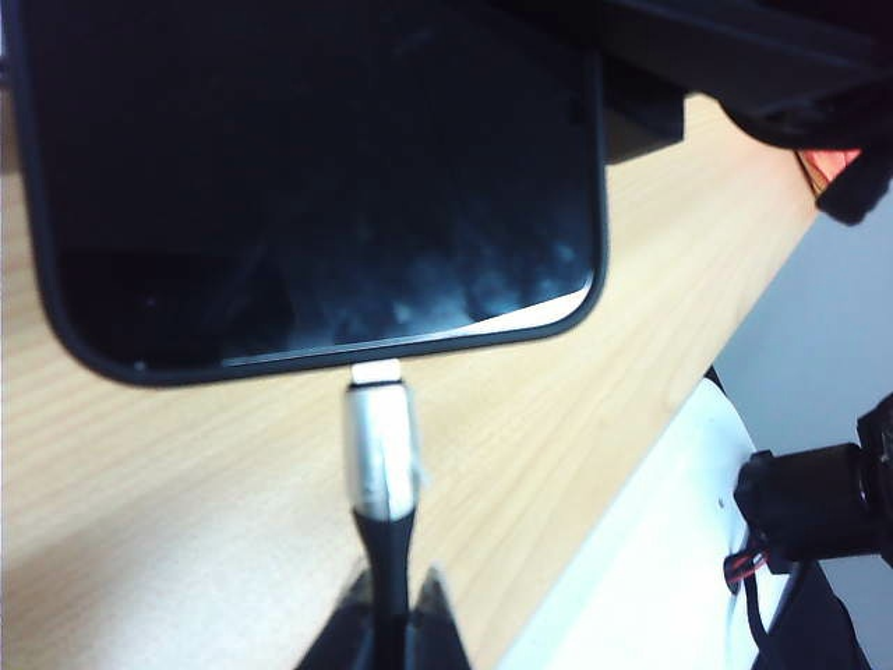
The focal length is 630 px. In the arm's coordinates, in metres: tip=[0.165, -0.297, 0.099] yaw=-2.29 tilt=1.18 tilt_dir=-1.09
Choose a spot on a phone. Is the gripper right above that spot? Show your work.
Phone: at (320, 182)
Where the gripper would land: (186, 626)
Offset right in the image ≈ -0.035 m (measured parallel to the ground, though from here the point appears right of the landing spot)
Offset up in the image ≈ 0.042 m
Image right, in the arm's axes = (cos(yaw), sin(yaw)) = (cos(-2.29), sin(-2.29)) = (-0.659, -0.752)
Image up, in the arm's axes = (-sin(yaw), cos(yaw)) = (0.752, -0.659)
Move = offset right × image right + offset up × image up = -0.035 × (-0.659, -0.752) + 0.042 × (0.752, -0.659) = (0.055, -0.001) m
Target = tip + move = (0.165, -0.297) + (0.055, -0.001) = (0.220, -0.298) m
Distance to move = √(0.055² + (-0.001)²) = 0.055 m
Lined up (within 0.02 m)? 0.055 ≥ 0.02, so no
